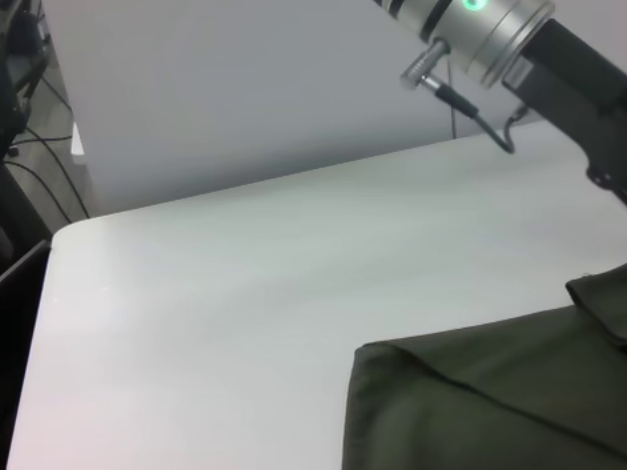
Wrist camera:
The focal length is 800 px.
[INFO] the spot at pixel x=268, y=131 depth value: 86.5 cm.
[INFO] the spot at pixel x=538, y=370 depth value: 48.5 cm.
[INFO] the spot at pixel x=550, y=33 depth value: 46.7 cm.
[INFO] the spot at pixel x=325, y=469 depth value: 45.3 cm.
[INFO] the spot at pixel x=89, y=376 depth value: 57.3 cm.
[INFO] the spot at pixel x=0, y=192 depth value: 182.9 cm.
